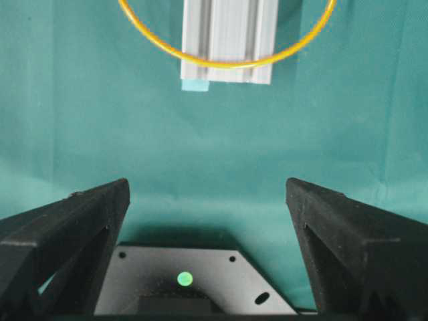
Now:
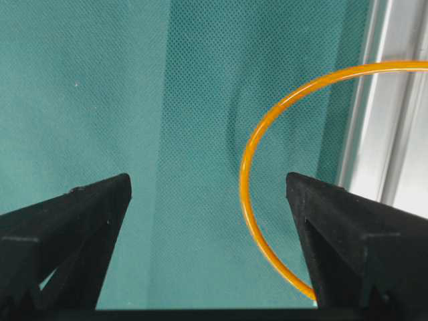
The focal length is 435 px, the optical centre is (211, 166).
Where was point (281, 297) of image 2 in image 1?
[160, 70]
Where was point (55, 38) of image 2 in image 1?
out of view
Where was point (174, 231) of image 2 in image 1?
[66, 16]
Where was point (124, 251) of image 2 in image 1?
[25, 39]
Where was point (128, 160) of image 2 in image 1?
out of view
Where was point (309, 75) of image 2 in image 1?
out of view
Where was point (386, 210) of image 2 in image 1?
on the gripper
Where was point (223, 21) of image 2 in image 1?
out of view
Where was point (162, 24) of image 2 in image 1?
out of view
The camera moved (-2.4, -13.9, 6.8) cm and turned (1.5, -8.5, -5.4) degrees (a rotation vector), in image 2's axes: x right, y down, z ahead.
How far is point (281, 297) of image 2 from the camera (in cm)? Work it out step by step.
In image 1: (160, 70)
Lens distortion: small
With the camera's turn undone = (160, 70) rotated by (-1.5, 8.5, 5.4) degrees = (233, 81)
Parallax in y = 81 - 297 = -216 px
Pixels from centre = 81 - 166 = -85 px
Depth = (focal length · move down - pixels from centre · move ahead) / parallax = (435 · (-13.9) - (-85) · 6.8) / (-216) = (-6046.5 - (-578)) / (-216) = -5468.5 / (-216) = 25.3 cm
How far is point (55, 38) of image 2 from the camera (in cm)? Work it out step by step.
In image 1: out of view, so can't triangulate
Depth by eye ≈ 21.4 cm
